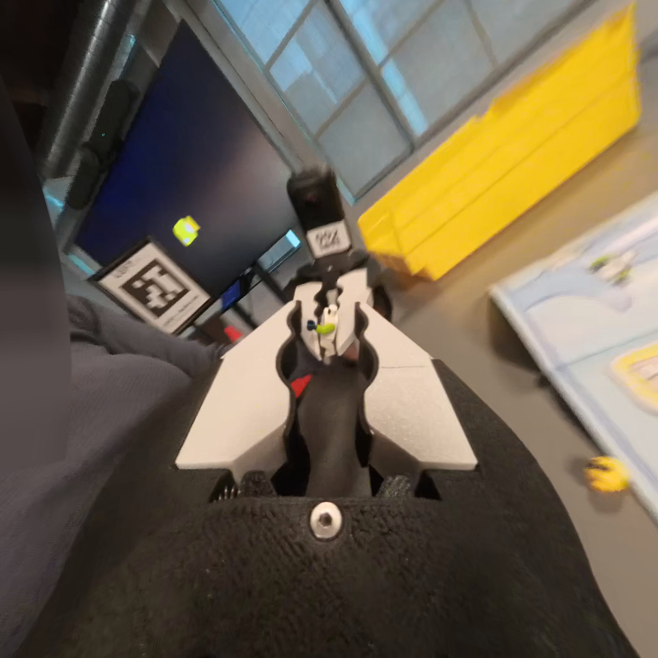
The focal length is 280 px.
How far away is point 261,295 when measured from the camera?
11.949 ft

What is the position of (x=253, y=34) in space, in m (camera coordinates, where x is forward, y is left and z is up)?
(2.399, 0.660, 2.562)

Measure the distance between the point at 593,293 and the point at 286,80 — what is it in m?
3.31

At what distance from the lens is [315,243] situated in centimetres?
28.5

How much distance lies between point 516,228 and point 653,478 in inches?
10.97

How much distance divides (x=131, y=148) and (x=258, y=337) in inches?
83.38

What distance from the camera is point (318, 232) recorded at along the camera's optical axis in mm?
275

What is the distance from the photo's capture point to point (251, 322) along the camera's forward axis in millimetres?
2183

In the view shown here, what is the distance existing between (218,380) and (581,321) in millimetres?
174

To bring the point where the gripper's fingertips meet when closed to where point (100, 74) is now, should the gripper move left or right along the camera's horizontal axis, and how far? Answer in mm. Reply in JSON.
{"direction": "left", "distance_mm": 1766}

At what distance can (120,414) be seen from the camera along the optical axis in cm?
25.7

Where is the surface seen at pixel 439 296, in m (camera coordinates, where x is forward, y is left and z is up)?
(0.303, -0.122, 0.035)

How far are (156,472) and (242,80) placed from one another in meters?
3.41

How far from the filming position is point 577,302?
0.468 ft

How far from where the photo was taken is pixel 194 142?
1482mm

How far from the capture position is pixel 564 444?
0.12 meters

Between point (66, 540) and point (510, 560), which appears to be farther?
point (66, 540)

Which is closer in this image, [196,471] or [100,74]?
[196,471]

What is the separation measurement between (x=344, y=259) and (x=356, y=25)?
309.8cm

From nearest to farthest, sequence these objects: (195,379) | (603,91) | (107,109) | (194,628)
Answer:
(194,628) < (195,379) < (603,91) < (107,109)

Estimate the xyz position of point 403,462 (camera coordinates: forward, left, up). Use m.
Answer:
(0.065, -0.018, -0.032)

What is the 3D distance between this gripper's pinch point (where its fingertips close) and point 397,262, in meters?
0.24

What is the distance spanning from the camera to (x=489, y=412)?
7.5cm

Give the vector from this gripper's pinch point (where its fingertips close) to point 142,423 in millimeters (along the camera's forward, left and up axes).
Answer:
(112, 180, -104)

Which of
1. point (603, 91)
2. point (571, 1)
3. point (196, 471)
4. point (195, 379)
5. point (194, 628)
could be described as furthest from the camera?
point (571, 1)

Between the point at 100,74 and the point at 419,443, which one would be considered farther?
the point at 100,74

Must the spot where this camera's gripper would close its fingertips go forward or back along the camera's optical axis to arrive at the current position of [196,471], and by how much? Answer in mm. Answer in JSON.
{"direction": "back", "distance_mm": 91}
